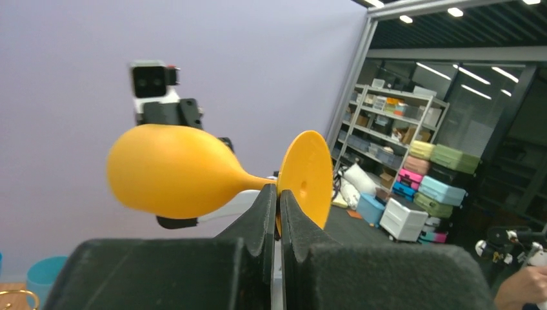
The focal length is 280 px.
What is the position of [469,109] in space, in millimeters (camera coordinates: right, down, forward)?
(2784, -703, 4006)

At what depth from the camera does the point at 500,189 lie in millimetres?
3756

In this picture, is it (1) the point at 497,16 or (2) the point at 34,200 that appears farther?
(1) the point at 497,16

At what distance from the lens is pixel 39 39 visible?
1.918ft

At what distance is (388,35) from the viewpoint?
4.619 metres

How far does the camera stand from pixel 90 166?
0.703 metres

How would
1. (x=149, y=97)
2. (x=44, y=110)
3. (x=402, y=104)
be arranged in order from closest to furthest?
(x=149, y=97) → (x=44, y=110) → (x=402, y=104)

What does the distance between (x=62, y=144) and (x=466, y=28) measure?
4.360m

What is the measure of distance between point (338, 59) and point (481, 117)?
4027mm

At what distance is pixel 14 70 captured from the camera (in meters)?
0.588

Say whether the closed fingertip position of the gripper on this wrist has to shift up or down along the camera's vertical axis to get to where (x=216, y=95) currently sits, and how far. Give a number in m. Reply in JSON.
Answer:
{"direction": "up", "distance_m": 0.185}

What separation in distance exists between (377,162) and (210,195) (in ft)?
15.471

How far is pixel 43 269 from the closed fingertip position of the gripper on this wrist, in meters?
0.652

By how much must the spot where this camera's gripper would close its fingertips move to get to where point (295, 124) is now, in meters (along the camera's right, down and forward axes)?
(0.052, -0.122, 0.710)

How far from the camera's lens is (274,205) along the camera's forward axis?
0.122m

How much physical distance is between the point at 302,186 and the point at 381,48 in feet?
18.716

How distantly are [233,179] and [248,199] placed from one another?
0.327 meters

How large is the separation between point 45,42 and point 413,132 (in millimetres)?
4494

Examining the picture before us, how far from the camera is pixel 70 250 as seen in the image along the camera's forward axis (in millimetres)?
756

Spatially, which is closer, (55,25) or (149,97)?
(149,97)

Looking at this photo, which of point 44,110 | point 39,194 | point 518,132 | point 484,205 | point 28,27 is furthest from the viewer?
point 484,205

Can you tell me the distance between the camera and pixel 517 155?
3.630 m

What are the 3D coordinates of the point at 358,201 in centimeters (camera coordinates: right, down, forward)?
(121.7, 66.3, 420.6)

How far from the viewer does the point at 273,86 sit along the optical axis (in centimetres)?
79.5

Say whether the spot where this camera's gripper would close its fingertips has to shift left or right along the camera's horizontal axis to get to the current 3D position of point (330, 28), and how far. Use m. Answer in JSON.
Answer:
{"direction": "right", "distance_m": 0.150}

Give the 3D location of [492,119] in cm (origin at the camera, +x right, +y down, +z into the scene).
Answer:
(290.5, -52.5, 373.4)

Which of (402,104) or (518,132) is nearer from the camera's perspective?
(518,132)
